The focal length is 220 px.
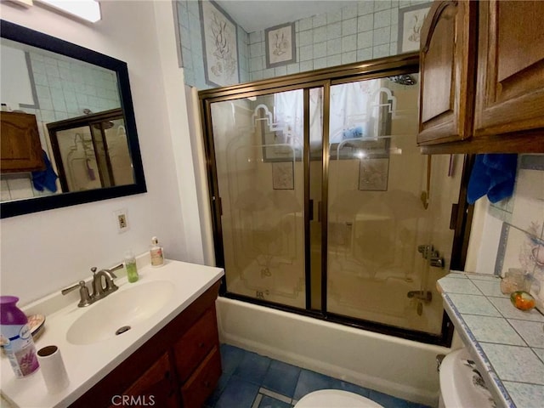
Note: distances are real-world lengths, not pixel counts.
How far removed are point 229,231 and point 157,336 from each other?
1115 mm

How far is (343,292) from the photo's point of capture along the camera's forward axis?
178cm

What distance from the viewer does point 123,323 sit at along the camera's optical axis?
3.53 feet

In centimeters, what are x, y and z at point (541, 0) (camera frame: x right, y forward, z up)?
(44, 37, 33)

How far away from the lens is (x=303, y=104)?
1.44m

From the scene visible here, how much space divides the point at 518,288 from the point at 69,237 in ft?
5.93

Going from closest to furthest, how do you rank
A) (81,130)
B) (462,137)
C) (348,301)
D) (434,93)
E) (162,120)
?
(462,137) < (434,93) < (81,130) < (162,120) < (348,301)

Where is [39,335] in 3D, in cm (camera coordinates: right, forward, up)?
(-86, 82, -49)

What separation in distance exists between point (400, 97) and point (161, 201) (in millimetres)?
1685

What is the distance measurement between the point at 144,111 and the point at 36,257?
2.94 feet

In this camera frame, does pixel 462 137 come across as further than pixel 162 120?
No

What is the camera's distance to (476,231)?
1.09m

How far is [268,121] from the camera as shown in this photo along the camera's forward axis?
173 cm

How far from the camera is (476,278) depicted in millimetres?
928

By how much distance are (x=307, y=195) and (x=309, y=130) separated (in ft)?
1.46

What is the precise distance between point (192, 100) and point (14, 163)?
1006 mm

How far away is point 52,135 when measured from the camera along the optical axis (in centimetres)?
92

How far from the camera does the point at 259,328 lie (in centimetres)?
167

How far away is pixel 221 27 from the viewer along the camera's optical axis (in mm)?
1787

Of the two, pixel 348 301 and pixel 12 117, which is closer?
pixel 12 117

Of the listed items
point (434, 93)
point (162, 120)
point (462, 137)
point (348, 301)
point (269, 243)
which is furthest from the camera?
point (269, 243)

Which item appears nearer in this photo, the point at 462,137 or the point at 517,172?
the point at 462,137

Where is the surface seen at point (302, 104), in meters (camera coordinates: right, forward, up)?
(0.20, 1.47, 0.65)
